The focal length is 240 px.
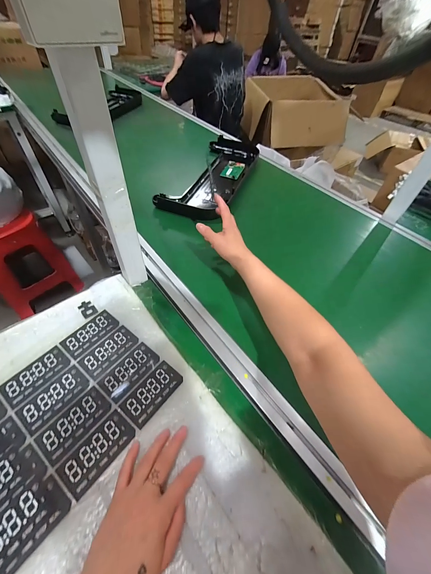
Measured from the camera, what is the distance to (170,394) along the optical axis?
1.220 ft

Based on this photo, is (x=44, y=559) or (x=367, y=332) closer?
(x=44, y=559)

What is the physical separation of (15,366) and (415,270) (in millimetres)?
849

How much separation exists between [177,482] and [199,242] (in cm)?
47.6

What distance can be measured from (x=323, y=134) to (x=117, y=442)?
6.625 ft

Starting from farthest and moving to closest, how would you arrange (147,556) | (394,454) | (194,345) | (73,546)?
(194,345)
(73,546)
(147,556)
(394,454)

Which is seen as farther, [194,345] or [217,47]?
[217,47]

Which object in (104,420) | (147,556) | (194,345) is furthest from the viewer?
(194,345)

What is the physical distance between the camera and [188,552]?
26.9 cm

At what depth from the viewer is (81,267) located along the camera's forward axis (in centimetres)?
173.9

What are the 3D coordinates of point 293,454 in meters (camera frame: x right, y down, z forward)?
(0.110, 0.237, 0.343)

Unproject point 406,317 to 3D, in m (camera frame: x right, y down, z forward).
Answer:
(0.437, 0.070, 0.555)

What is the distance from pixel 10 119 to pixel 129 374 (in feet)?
5.162

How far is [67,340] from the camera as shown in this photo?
0.418 meters

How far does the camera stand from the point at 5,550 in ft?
0.850

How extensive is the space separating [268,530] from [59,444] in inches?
11.06

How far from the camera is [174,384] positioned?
0.380 meters

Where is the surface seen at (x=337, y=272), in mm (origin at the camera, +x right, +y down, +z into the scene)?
(309, -36, 615)

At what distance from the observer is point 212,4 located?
1260mm

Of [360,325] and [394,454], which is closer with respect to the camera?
[394,454]

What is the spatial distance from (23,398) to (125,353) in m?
0.150

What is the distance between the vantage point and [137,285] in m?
0.513

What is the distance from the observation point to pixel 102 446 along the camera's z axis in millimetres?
324
